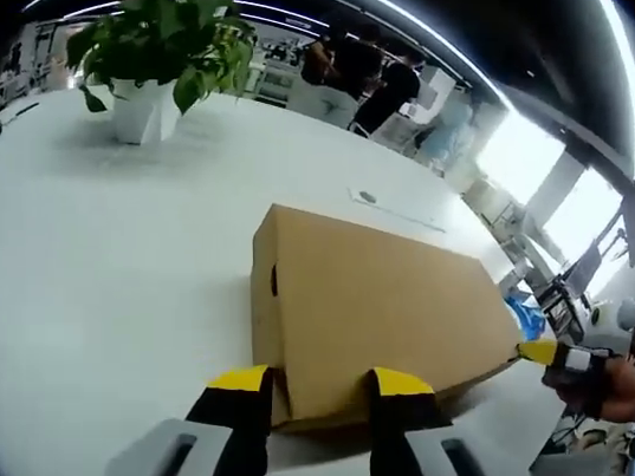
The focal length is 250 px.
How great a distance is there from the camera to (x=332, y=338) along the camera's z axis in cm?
11.8

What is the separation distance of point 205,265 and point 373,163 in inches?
24.77

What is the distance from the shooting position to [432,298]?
0.17 meters

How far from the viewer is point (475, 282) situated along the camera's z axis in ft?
0.71

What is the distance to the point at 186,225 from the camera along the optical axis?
0.858 feet

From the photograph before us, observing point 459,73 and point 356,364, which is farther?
point 459,73

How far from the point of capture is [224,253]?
255mm

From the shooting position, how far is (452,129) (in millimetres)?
1933

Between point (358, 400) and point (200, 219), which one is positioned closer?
point (358, 400)

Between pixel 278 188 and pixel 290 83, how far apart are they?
276.6cm

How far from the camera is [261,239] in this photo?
0.602ft

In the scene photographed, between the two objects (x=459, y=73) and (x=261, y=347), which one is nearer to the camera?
(x=261, y=347)

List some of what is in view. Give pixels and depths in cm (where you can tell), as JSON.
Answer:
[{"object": "brown cardboard shoe box", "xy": [375, 301], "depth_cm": 14.5}, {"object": "white table", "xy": [85, 266]}, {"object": "potted green plant", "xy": [163, 53]}, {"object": "thin flat strip", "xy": [399, 209], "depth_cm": 54.1}]

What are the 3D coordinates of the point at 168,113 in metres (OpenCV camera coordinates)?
(-0.269, -0.230, 0.353)

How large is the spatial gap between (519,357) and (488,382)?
0.351 feet

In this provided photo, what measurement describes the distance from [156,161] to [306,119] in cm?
63.7

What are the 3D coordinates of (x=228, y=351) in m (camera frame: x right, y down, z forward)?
(-0.073, 0.092, 0.180)

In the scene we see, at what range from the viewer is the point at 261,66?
7.736 ft
